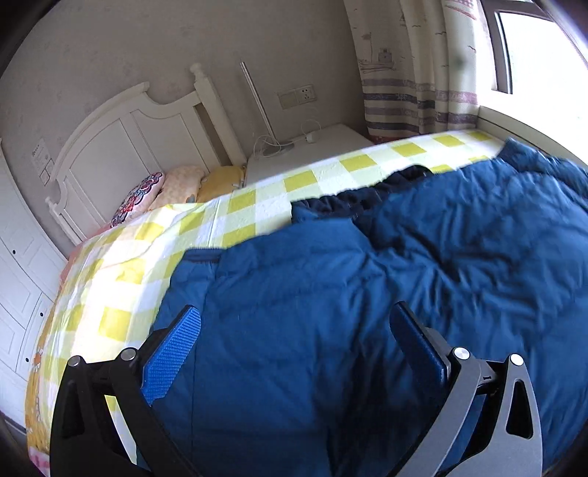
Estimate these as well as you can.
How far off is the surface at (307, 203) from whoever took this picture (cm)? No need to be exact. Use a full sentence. The estimated depth of the surface at (307, 203) from the camera is 29 centimetres.
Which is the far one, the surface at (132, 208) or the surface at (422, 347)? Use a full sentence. Of the surface at (132, 208) and the surface at (422, 347), the more distant from the viewpoint is the surface at (132, 208).
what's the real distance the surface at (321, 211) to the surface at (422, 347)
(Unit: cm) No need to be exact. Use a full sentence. The 3D distance between the surface at (321, 211) and the surface at (422, 347) comes to 22 centimetres.
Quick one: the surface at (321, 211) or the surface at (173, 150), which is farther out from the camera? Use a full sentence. Between the surface at (321, 211) and the surface at (173, 150), the one that lies farther from the camera is the surface at (173, 150).
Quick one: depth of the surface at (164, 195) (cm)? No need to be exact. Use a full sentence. Measured from the camera, the surface at (164, 195) is 82 centimetres away.
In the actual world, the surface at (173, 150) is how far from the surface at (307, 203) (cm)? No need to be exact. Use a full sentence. The 3D distance between the surface at (173, 150) and the surface at (307, 203) comes to 99 centimetres.
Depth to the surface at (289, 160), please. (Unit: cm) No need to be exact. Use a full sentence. The estimated depth of the surface at (289, 160) from the camera is 85 centimetres.
